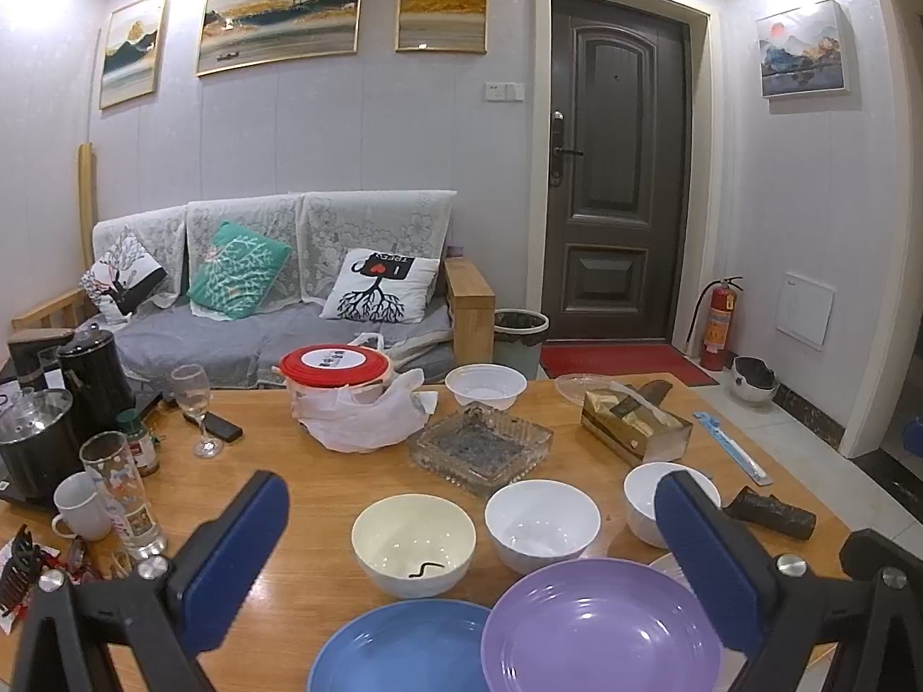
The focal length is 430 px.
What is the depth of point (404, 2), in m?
1.464
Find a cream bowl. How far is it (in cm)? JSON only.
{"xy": [413, 543], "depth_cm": 42.6}
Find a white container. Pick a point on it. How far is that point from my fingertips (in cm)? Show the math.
Where the fingertips would meet: at (471, 458), depth ≈ 13.1 cm
White container: at (488, 383), depth ≈ 81.9 cm
Forward = object depth - fingertip depth = 81.9 - 13.1 = 68.8 cm
Right of the fingertips ≈ 3.0 cm
Down from the fingertips ≈ 3.7 cm
Total distance = √(forward² + right² + down²) = √(68.8² + 3.0² + 3.7²) = 69.0 cm
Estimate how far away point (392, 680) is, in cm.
28.3
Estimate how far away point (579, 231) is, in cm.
219.6
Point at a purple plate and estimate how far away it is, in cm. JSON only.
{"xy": [602, 658], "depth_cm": 28.0}
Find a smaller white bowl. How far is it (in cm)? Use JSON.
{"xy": [539, 521], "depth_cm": 46.2}
